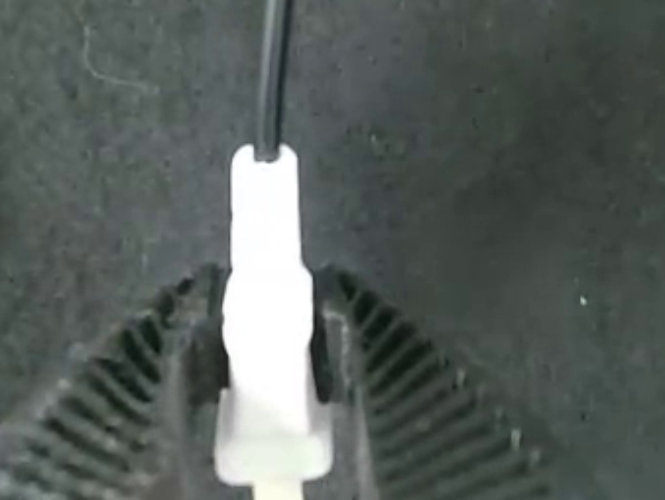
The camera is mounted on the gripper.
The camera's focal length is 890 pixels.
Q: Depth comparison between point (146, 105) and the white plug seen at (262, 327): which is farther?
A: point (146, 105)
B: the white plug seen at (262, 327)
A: A: point (146, 105)
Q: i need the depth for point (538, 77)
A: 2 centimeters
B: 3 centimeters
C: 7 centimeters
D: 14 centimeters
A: D: 14 centimeters
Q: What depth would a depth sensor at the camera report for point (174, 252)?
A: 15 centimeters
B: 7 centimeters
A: A: 15 centimeters
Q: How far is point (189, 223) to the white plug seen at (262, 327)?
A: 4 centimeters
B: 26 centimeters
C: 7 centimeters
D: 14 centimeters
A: A: 4 centimeters
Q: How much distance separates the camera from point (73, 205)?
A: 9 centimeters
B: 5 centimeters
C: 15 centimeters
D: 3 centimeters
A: C: 15 centimeters
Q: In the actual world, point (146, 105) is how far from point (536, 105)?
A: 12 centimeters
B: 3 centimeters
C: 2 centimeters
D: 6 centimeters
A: D: 6 centimeters
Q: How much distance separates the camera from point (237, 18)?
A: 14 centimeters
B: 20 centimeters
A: A: 14 centimeters
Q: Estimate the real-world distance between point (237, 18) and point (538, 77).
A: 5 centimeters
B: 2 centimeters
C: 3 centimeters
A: A: 5 centimeters
